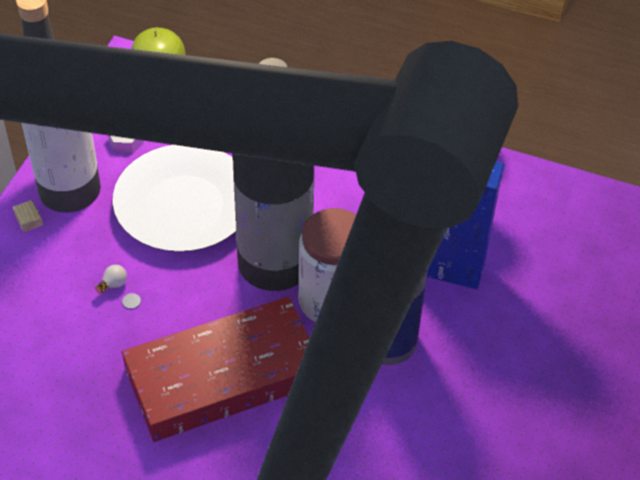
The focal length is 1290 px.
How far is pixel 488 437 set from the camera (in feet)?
4.520

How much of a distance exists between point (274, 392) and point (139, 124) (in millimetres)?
712

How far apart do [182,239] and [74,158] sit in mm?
156

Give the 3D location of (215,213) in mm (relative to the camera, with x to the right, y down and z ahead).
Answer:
(-126, -32, 1558)

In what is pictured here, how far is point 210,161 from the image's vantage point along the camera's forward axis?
5.235 ft

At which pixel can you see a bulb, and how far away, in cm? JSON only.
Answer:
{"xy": [112, 278], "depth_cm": 147.2}

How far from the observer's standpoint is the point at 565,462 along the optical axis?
4.464 ft

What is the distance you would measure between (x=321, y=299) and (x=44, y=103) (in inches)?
28.30

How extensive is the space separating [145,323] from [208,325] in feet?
0.285

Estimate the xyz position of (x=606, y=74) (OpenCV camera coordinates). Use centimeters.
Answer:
(67.8, -39.2, 306.4)

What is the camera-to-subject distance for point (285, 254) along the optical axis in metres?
1.441

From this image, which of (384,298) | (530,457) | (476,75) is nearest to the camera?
(476,75)

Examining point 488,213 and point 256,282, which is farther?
point 256,282

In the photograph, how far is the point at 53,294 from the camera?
4.867 feet

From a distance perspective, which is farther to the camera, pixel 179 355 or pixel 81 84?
pixel 179 355

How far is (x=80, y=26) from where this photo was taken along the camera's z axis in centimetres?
313.3

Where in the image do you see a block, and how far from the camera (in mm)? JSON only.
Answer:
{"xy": [28, 216], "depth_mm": 1533}

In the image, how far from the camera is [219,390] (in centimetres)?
136.5

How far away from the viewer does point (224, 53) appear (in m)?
3.084
